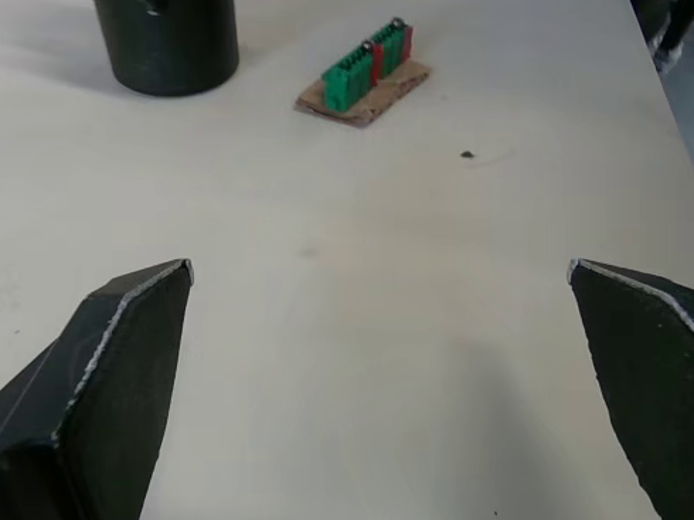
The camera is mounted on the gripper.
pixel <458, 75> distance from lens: 216 millimeters
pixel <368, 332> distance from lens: 134 millimeters
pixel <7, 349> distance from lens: 125 millimeters
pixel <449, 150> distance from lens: 184 millimeters
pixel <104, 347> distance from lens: 68 millimeters
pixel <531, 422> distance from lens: 120 millimeters
